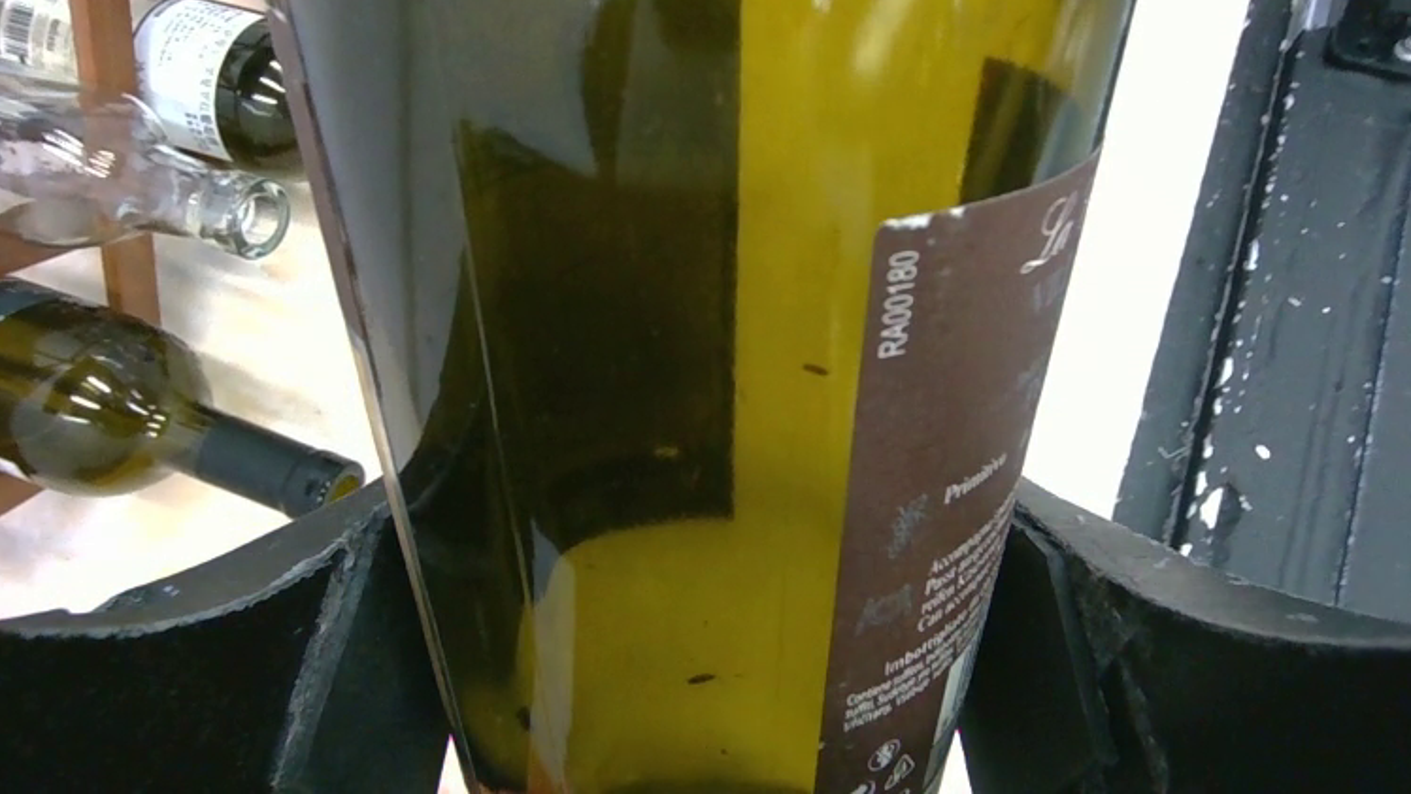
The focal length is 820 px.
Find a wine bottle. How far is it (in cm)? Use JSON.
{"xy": [59, 389], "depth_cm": 30.8}
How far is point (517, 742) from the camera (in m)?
0.082
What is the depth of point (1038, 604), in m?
0.092
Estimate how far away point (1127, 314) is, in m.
0.393
